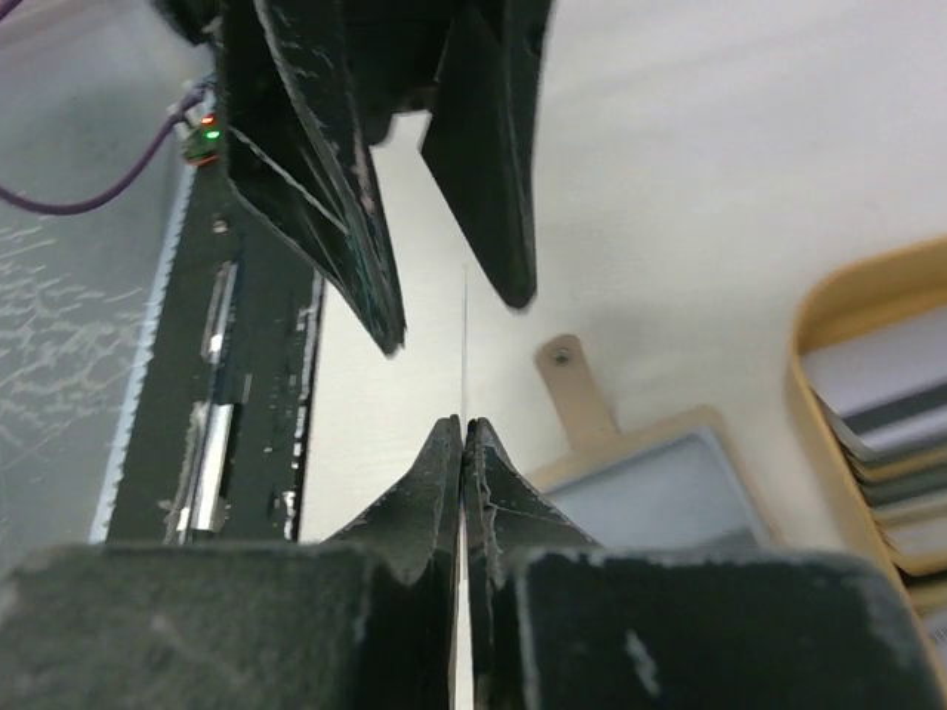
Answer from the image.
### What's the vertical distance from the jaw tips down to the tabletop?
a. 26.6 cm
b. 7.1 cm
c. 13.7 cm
c

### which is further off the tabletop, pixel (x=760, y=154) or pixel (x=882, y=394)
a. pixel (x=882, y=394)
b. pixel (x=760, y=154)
a

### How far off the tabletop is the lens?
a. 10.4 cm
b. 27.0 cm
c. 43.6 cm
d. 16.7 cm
b

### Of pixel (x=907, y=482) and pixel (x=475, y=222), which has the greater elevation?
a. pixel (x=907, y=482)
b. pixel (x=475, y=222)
b

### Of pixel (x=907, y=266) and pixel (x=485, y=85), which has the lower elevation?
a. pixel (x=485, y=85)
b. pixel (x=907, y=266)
b

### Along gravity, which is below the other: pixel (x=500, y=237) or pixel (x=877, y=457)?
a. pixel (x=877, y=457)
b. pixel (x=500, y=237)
a

